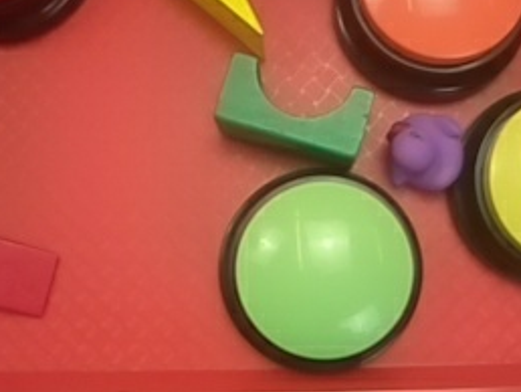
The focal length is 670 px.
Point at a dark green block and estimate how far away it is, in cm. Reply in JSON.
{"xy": [289, 132], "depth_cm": 26.7}
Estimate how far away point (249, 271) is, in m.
0.262
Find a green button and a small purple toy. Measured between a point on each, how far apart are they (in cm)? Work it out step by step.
Green button: at (320, 267), depth ≈ 25.9 cm
Small purple toy: at (427, 148), depth ≈ 27.0 cm
Difference across the image ≈ 6.5 cm
Depth difference = 27.0 - 25.9 = 1.1 cm
Straight-line distance = √(difference across the image² + depth difference²) = √(6.5² + 1.1²) = 6.6 cm
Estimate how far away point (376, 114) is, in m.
0.297
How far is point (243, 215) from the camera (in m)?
0.278
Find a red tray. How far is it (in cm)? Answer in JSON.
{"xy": [130, 263], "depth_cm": 29.3}
